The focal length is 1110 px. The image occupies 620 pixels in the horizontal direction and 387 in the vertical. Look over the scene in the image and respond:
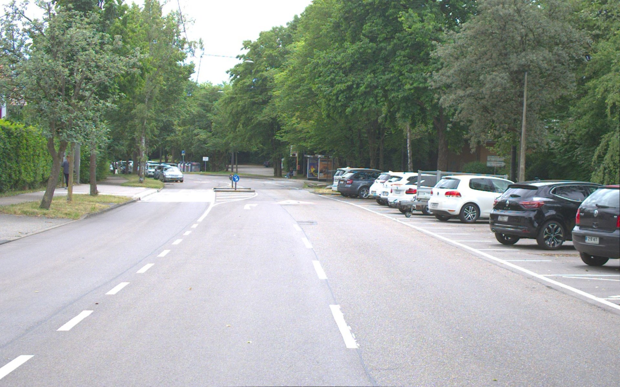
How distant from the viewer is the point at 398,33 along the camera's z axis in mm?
61961

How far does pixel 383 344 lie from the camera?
9978 millimetres

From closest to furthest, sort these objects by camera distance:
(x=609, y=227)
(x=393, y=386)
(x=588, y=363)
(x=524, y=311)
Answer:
1. (x=393, y=386)
2. (x=588, y=363)
3. (x=524, y=311)
4. (x=609, y=227)

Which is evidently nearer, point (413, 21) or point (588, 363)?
point (588, 363)

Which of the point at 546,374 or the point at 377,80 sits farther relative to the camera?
the point at 377,80

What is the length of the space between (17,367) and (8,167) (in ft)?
118

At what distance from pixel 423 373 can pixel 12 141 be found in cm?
3711

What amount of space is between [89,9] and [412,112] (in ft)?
67.9

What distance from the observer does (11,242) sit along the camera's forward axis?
71.1ft

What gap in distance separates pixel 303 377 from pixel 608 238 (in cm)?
1075

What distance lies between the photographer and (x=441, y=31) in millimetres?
51767

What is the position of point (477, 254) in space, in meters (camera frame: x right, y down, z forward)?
(3.16, 1.20, 20.63)

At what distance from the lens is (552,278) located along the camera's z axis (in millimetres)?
16509

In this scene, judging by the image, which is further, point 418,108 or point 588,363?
point 418,108

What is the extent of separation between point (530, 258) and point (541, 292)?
18.6ft

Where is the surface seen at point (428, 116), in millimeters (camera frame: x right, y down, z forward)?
(6869, -4152, 63030)

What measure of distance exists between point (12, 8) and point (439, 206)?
14.2 metres

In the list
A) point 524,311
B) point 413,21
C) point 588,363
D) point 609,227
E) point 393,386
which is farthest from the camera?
point 413,21

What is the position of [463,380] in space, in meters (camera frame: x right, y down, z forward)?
(1.17, 1.42, 8.30)

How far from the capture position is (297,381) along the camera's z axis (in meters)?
8.07

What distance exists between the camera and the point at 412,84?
5325 centimetres

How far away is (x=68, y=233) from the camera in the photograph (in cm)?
2515

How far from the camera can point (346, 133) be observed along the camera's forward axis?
252 ft
